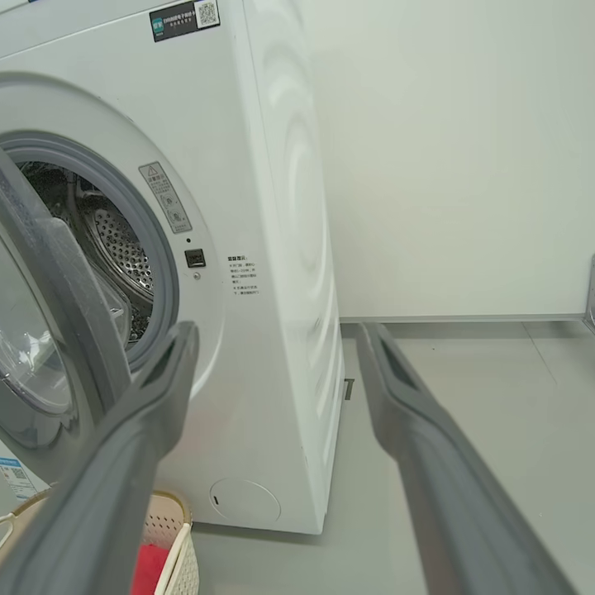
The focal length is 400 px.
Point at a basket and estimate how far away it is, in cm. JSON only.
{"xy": [168, 521], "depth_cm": 52.7}
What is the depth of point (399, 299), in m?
0.923
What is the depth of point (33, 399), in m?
0.502
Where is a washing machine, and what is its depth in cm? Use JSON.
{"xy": [73, 137], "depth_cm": 38.8}
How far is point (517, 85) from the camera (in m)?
0.673
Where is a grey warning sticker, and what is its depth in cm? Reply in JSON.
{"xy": [149, 170], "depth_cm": 39.0}
